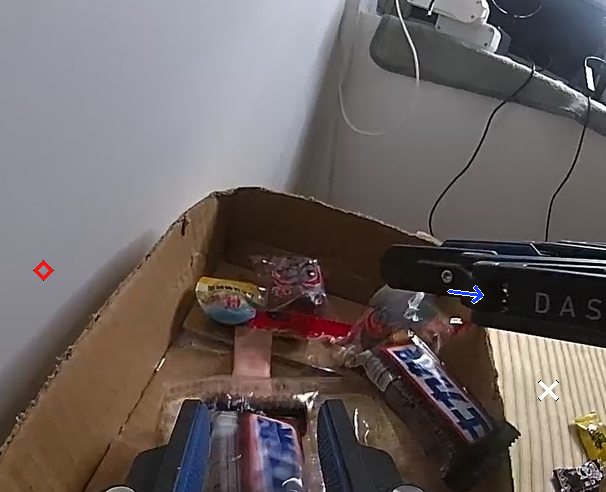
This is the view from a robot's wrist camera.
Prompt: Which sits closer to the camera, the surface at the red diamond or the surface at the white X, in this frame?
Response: the surface at the red diamond

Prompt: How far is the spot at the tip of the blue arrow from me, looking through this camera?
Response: ~12.0cm

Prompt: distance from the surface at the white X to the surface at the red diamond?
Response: ~32.6cm

